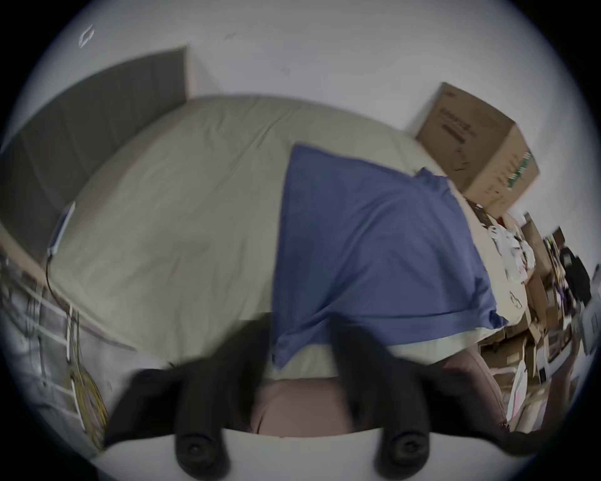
**Question:** Find the difference in distance from the camera, the point at 228,128 versus the point at 152,299. Report lengths in meters. Number only.
**Answer:** 0.272

**Question:** From the camera's point of view, which is nearer: the point at 278,335 or the point at 444,327?
**Answer:** point at 278,335

**Question:** what depth is the point at 302,200 at
Report lengths in meters. Number only.
**Answer:** 0.323

**Question:** Is it the case that the point at 399,178 lies farther from the camera than the point at 391,328?
**Answer:** Yes.

